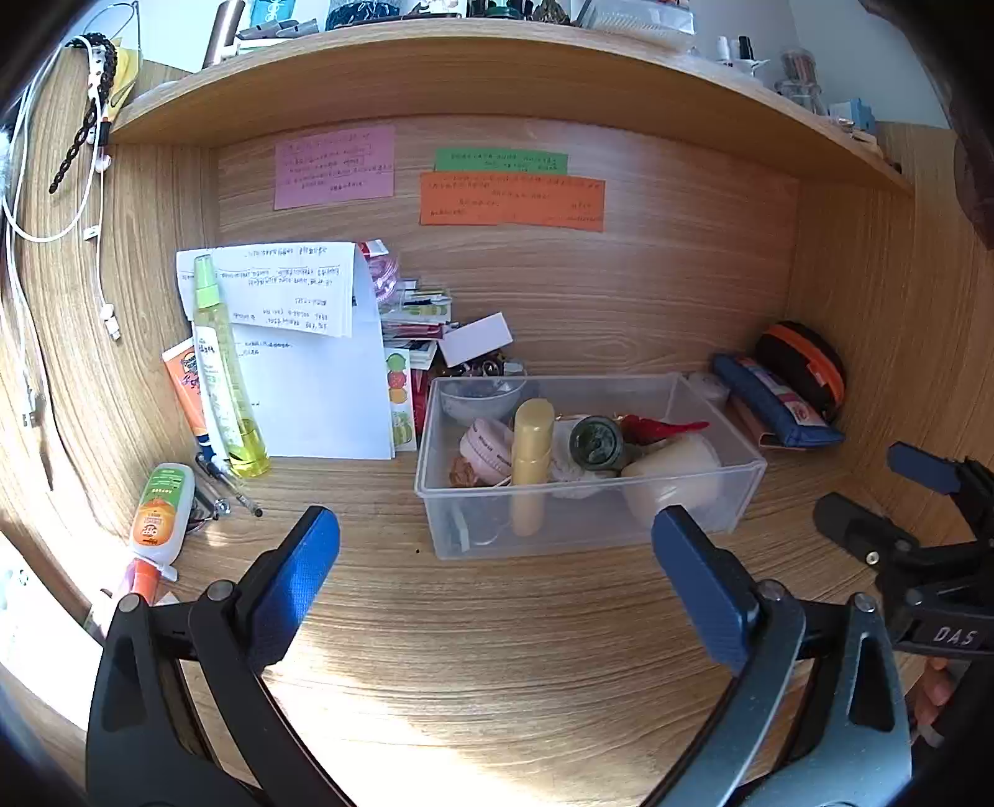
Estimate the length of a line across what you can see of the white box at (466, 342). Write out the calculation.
Actual size: about 7.1 cm
Opposite edges: (441, 352), (507, 326)
Size in the image = sqrt((507 - 441)^2 + (352 - 326)^2) = 71 px
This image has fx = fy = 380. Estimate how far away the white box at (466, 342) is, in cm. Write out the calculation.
Distance from the camera = focal length * actual size / size in the image = 380 * 7.1 / 71 = 38.0 cm
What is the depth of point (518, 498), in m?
0.230
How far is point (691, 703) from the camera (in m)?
0.152
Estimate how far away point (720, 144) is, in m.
0.312
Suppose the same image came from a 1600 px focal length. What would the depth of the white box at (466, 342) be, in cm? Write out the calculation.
Distance from the camera = focal length * actual size / size in the image = 1600 * 7.1 / 71 = 160.0 cm
